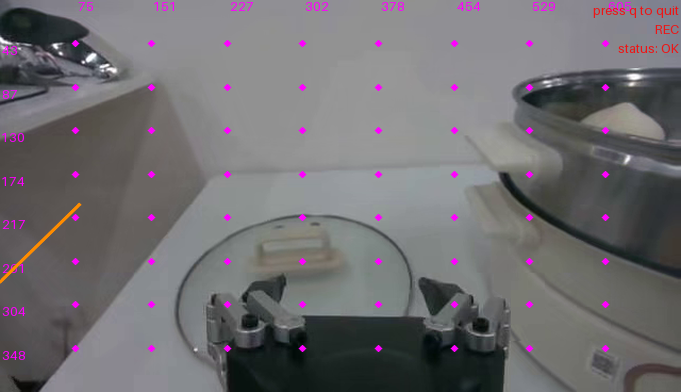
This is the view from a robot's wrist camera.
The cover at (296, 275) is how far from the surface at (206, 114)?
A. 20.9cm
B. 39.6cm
B

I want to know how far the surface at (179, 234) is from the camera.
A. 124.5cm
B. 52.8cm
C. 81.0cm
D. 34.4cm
B

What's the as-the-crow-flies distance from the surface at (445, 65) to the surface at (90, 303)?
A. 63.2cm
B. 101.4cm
B

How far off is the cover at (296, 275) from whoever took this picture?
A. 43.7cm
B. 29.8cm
A

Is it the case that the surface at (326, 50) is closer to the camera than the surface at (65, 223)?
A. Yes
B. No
A

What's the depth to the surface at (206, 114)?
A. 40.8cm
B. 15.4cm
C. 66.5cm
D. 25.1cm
C

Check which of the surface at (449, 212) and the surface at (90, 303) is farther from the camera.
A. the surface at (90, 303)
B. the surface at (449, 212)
A

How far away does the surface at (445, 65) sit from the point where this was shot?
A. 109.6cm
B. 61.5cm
B

